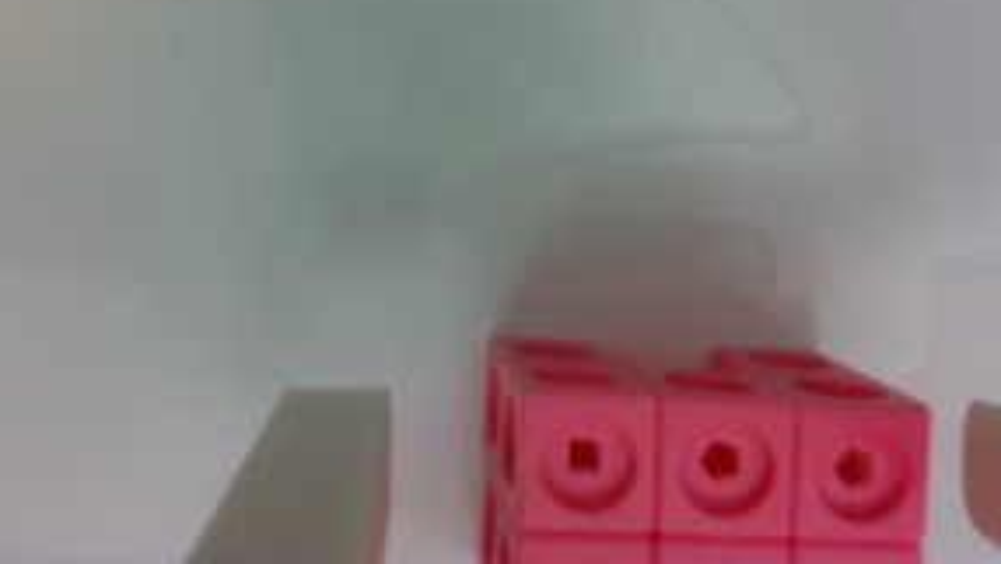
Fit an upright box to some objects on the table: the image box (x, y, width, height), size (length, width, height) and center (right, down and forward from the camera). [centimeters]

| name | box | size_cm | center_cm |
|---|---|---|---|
| pink cube block | [486, 340, 172, 196] | [2.1, 2.1, 4.0] | [0.9, 2.2, 17.5] |
| pink cube block | [774, 378, 157, 165] | [2.0, 1.9, 4.0] | [4.9, 2.3, 18.0] |

